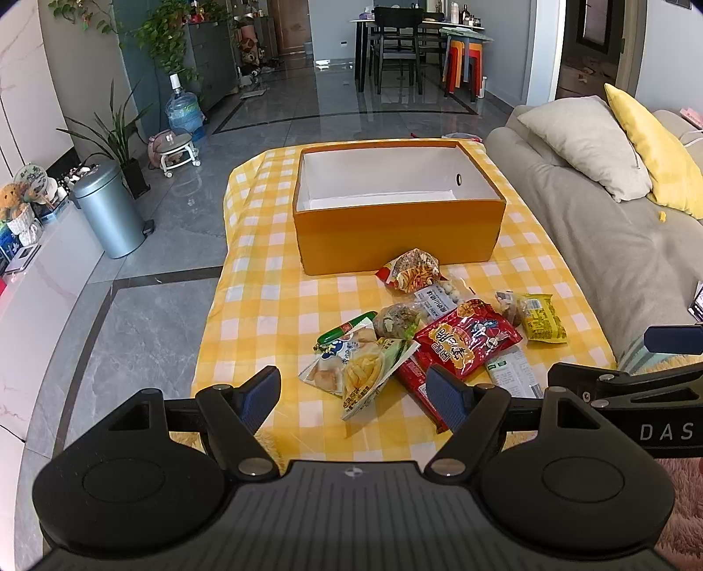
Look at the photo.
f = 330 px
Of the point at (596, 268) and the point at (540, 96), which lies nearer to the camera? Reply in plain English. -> Should be the point at (596, 268).
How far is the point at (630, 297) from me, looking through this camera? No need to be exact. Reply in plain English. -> Its depth is about 0.48 m.
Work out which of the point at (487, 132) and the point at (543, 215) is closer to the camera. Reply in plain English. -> That would be the point at (543, 215).
